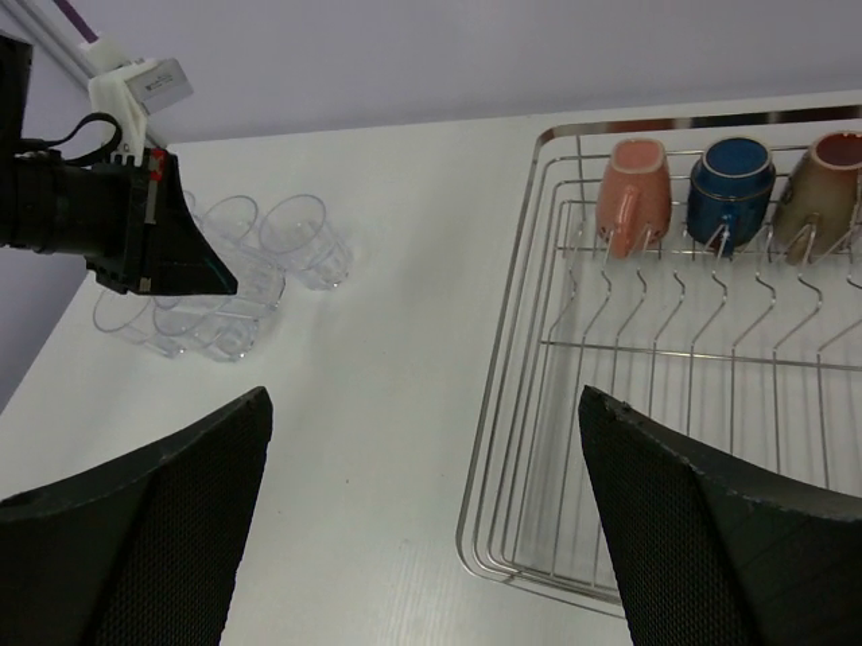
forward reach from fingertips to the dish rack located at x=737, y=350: 194 mm
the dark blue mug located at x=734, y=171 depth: 420 mm
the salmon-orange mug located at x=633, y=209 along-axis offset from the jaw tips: 284 mm
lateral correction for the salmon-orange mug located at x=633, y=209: Right
